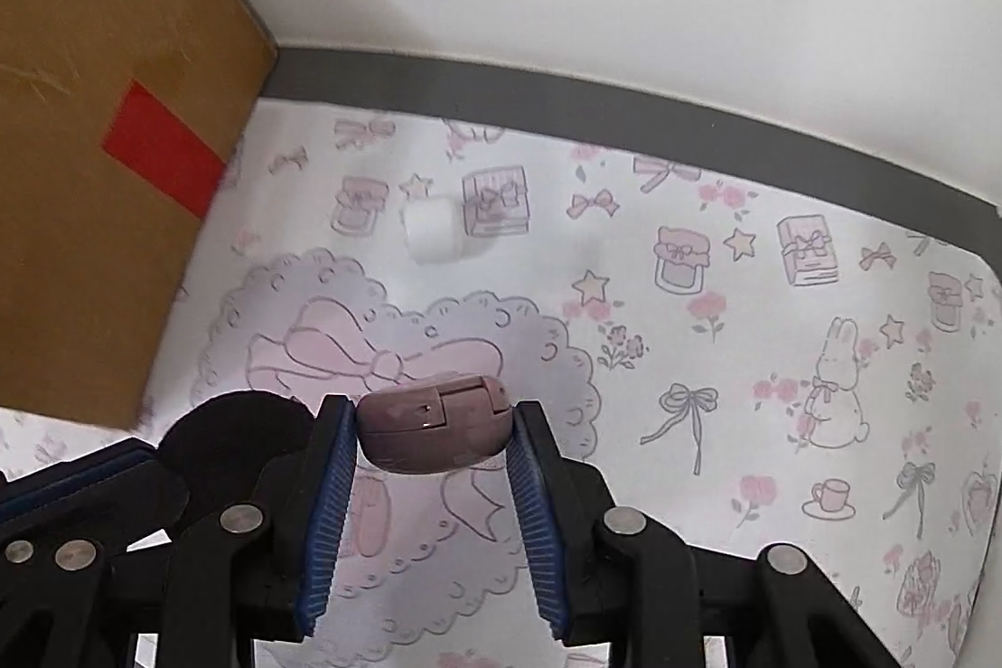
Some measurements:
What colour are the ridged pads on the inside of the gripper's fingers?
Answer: Blue
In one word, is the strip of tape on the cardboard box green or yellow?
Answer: Red
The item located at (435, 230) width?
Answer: 1.2 inches
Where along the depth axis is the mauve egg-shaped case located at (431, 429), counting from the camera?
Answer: 4.3 inches
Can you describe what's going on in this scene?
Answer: A black two-fingered gripper is holding a small, rounded mauve object above a white surface printed with pastel bows, flowers and a rabbit. A brown cardboard box stands at the left, and a small white object lies on the printed surface. A grey strip runs along the far edge, with a white wall-like surface behind it.
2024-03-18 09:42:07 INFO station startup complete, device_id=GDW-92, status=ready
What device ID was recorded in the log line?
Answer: GDW-92
